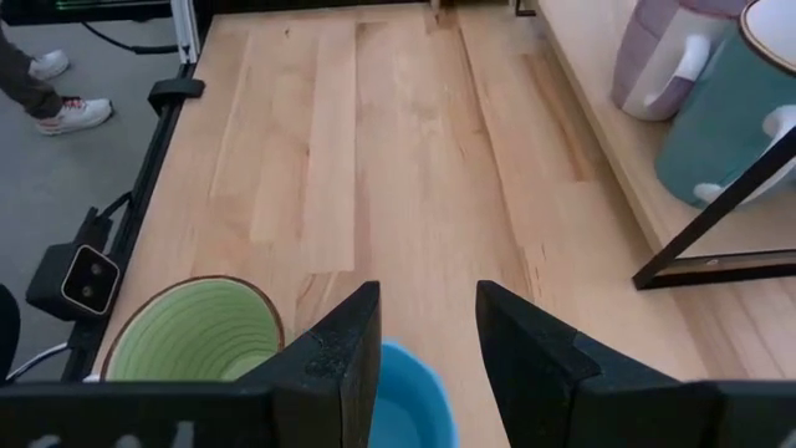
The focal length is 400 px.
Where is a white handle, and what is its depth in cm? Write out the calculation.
Position in the image: (664, 101)
Edge pixels: (654, 114), (707, 37)
Size in the image = √((707 - 654)² + (114 - 37)²) = 93 px
Physical size ≈ 6.7 cm
Distance from the camera = focal length × physical size / size in the image = 400 × 6.7 / 93 = 28.8 cm
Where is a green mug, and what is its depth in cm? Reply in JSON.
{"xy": [203, 334], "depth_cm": 23.9}
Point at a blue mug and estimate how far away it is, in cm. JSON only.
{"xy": [736, 117], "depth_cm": 24.3}
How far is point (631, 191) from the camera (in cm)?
32.1
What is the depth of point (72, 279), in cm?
28.6
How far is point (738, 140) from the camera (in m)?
0.250
